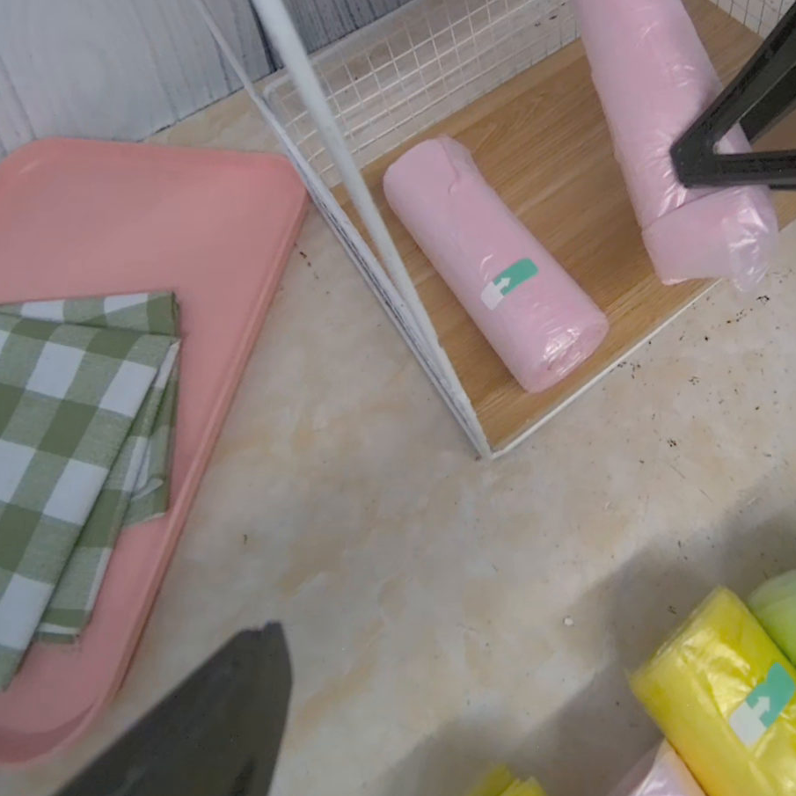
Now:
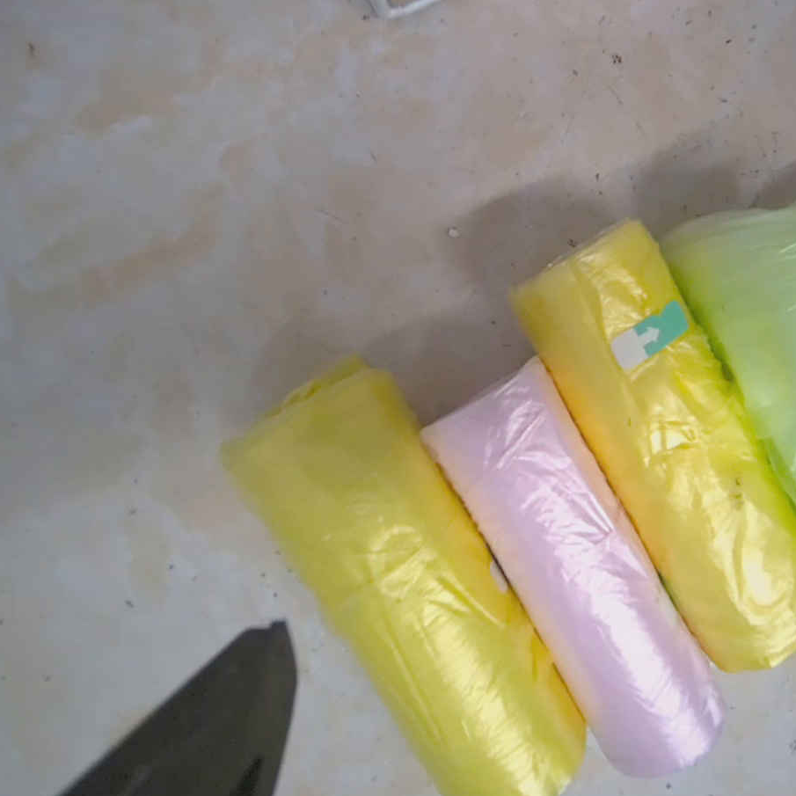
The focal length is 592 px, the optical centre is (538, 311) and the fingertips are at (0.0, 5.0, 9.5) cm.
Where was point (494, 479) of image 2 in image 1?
out of view
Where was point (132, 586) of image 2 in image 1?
out of view
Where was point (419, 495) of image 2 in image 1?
out of view
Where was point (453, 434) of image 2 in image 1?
out of view
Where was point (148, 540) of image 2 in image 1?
out of view
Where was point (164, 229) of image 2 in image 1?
[336, 668]
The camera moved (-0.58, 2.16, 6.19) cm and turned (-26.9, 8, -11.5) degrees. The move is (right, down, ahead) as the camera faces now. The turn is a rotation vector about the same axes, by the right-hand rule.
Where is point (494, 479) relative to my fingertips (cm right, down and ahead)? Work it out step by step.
Match in image 1: out of view, so can't triangulate
Depth by eye ~ 17.9 cm
Right of the camera ~ -1.3 cm
Down from the camera ~ 4.7 cm
From the fingertips = (right, down, depth) - fingertips = (-1.3, 4.7, 17.9) - (0.0, 5.0, 9.5) = (-1.3, -0.3, 8.4) cm
If I closed now, would that point be between the fingertips? no
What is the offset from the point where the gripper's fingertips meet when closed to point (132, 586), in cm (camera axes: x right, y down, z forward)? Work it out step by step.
Match in image 1: out of view, so can't triangulate
Depth by eye ~ 20.6 cm
Right of the camera ~ -14.2 cm
Down from the camera ~ 8.9 cm
From the fingertips = (right, down, depth) - fingertips = (-14.2, 8.9, 20.6) - (0.0, 5.0, 9.5) = (-14.2, 3.9, 11.1) cm
If I closed now, would that point be between the fingertips? no
